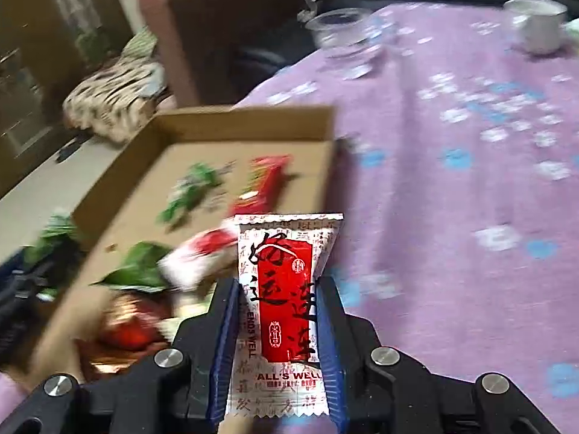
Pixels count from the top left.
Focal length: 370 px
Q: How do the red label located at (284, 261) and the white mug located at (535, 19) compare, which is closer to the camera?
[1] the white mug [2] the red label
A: [2] the red label
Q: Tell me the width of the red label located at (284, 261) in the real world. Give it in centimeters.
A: 1.7 cm
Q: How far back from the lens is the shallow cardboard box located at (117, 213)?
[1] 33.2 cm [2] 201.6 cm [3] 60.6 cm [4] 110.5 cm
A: [1] 33.2 cm
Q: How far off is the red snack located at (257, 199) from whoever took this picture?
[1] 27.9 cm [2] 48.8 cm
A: [1] 27.9 cm
